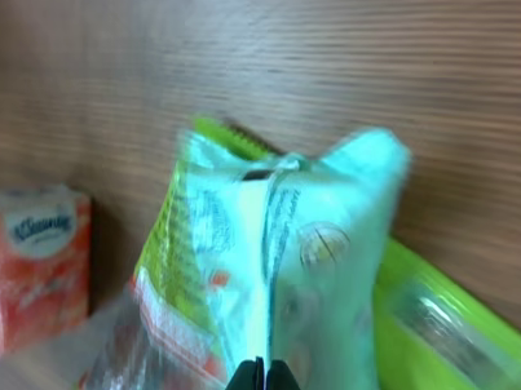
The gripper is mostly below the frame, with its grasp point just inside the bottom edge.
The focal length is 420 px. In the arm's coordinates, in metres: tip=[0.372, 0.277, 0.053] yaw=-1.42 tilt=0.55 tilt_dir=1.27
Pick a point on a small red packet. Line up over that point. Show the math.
Small red packet: at (25, 226)
Spot straight below the gripper: (352, 292)
Gap right in the picture ≈ -0.137 m
Gap up in the picture ≈ 0.016 m
Picture right, in the arm's axes = (cos(yaw), sin(yaw)) = (cos(-1.42), sin(-1.42)) = (0.150, -0.989)
Picture up, in the arm's axes = (-sin(yaw), cos(yaw)) = (0.989, 0.150)
Move = gap right × picture right + gap up × picture up = -0.137 × (0.150, -0.989) + 0.016 × (0.989, 0.150) = (-0.005, 0.138) m
New position = tip + move = (0.372, 0.277) + (-0.005, 0.138) = (0.367, 0.415) m
Distance to move = √((-0.005)² + 0.138²) = 0.138 m
Lined up before the move (within 0.02 m)? 0.138 ≥ 0.02, so no
